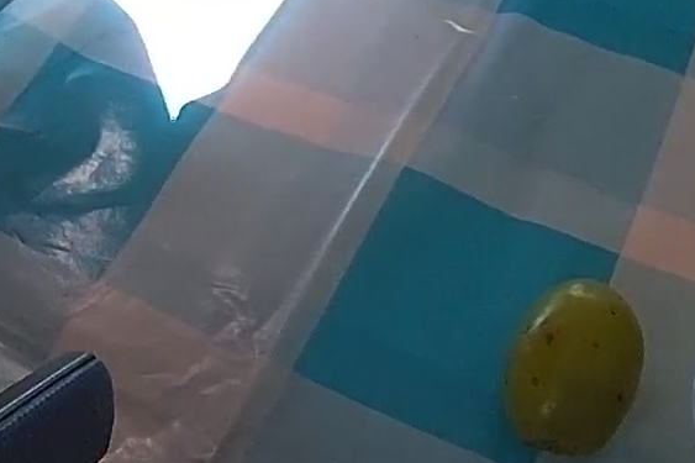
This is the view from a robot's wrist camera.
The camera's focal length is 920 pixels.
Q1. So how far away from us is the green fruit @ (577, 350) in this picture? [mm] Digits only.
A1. 173

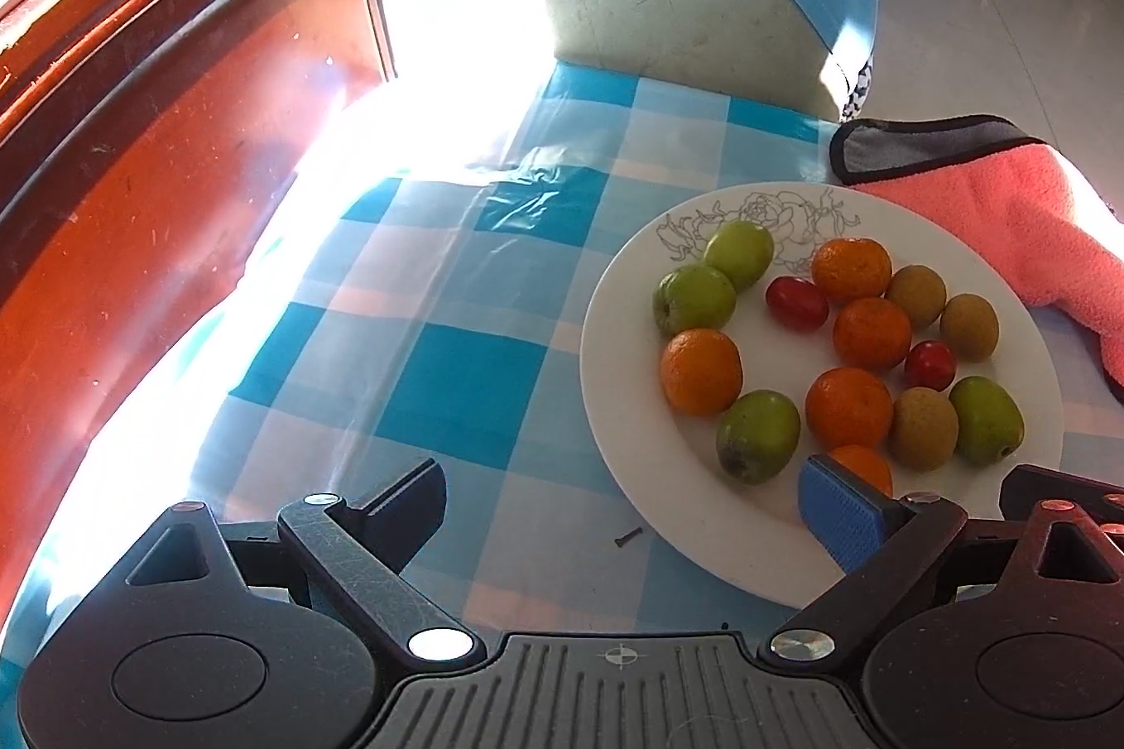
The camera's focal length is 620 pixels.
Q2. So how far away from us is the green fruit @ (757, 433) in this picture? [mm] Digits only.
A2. 197

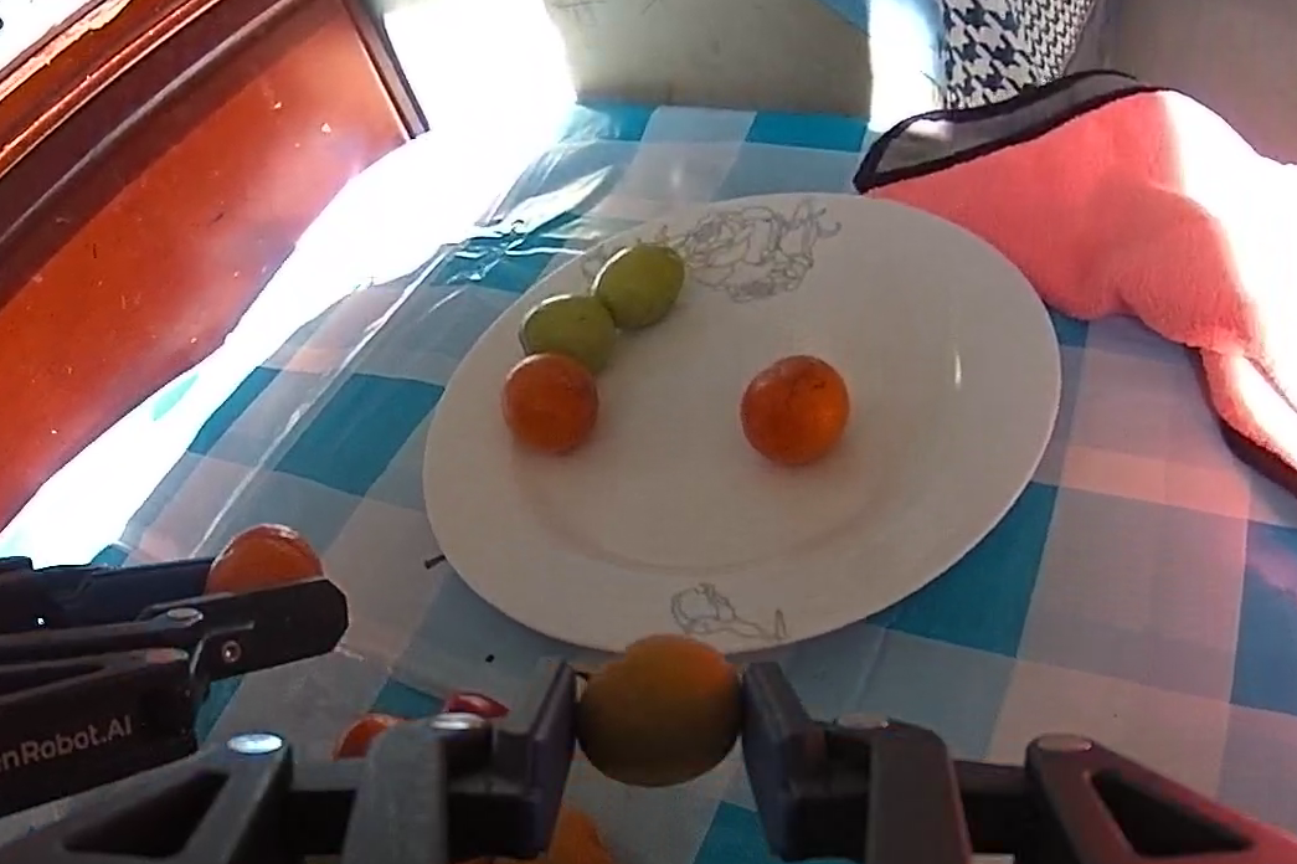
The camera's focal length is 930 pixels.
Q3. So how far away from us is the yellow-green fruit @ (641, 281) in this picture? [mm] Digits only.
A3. 325

